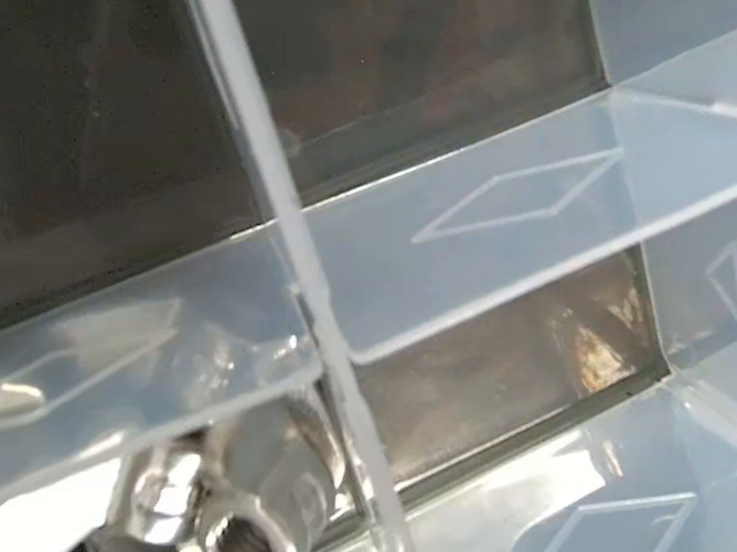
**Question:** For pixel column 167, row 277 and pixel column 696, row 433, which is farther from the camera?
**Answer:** pixel column 696, row 433

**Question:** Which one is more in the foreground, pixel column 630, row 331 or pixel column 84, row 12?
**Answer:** pixel column 84, row 12

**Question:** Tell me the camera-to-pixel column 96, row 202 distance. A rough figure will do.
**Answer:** about 13 cm

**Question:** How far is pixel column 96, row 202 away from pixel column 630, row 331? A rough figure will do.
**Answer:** about 11 cm

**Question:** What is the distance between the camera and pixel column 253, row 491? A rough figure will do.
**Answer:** about 12 cm

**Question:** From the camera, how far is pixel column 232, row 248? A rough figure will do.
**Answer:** about 13 cm

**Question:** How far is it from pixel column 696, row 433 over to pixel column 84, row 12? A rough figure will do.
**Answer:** about 13 cm

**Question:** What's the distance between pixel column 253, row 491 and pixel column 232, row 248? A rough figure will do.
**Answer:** about 4 cm

